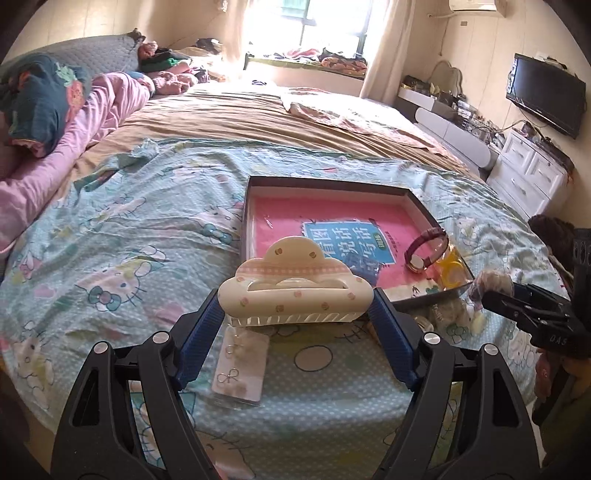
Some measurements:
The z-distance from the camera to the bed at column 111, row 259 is 8.9 inches.
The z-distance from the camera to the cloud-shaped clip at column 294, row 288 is 4.0 inches.
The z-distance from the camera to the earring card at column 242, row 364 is 6.5 inches.
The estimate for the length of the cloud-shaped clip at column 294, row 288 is 2.8 inches.
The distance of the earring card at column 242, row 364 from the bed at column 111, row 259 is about 8.7 inches.
